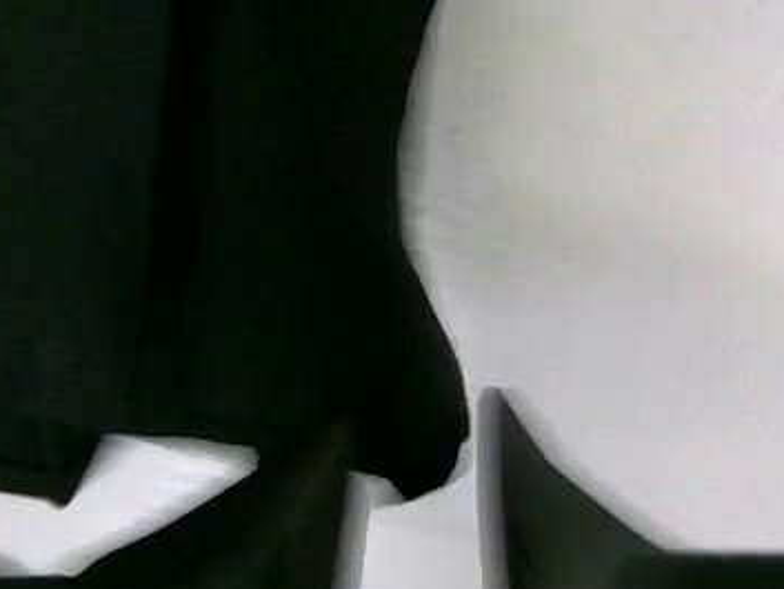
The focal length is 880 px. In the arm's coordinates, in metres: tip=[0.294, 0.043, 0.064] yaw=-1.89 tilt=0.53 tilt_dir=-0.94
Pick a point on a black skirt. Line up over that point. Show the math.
Black skirt: at (74, 32)
Going straight down, the gripper lands at: (366, 301)
Error right in the picture ≈ -0.048 m
Error up in the picture ≈ 0.058 m
Picture right, in the arm's axes = (cos(yaw), sin(yaw)) = (cos(-1.89), sin(-1.89)) = (-0.314, -0.949)
Picture up, in the arm's axes = (-sin(yaw), cos(yaw)) = (0.949, -0.314)
Move = error right × picture right + error up × picture up = -0.048 × (-0.314, -0.949) + 0.058 × (0.949, -0.314) = (0.070, 0.027) m
Goal = tip + move = (0.294, 0.043) + (0.070, 0.027) = (0.364, 0.070) m
Length of the move = √(0.070² + 0.027²) = 0.075 m
Lined up before moving (within 0.02 m)? 0.075 ≥ 0.02, so no
